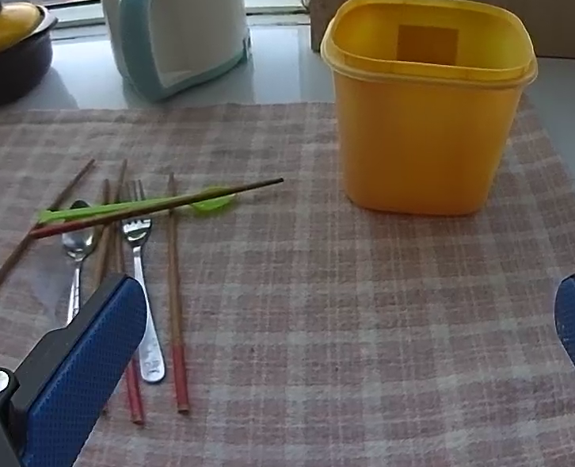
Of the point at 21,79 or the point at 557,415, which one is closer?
the point at 557,415

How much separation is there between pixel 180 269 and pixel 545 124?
37.9 cm

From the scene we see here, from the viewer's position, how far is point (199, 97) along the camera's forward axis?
20.10 inches

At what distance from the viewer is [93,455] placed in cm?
26.9

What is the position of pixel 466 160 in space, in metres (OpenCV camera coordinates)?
(0.124, -0.049, 0.321)

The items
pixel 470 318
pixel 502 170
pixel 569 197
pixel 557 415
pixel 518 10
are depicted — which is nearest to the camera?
pixel 557 415

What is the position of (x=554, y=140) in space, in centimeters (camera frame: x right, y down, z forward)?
(26.4, -8.4, 42.5)

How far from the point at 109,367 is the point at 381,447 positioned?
21.0cm

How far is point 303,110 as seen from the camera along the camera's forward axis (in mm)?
478

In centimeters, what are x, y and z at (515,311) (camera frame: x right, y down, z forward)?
(15.5, 6.0, 31.1)

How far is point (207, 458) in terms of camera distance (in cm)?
26.8

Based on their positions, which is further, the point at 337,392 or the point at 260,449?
the point at 337,392

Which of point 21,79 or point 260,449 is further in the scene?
point 21,79

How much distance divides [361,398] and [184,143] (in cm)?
29.0

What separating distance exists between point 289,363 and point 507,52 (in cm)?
27.0

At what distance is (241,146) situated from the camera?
1.474 ft

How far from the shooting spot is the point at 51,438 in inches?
3.02

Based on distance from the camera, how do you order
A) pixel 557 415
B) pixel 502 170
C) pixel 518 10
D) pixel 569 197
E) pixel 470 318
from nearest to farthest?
pixel 557 415 < pixel 470 318 < pixel 569 197 < pixel 502 170 < pixel 518 10

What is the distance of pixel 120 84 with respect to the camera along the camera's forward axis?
544 millimetres

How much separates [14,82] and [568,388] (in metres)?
0.645

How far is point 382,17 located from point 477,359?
265 millimetres

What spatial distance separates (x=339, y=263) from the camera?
355 millimetres

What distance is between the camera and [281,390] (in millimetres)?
295
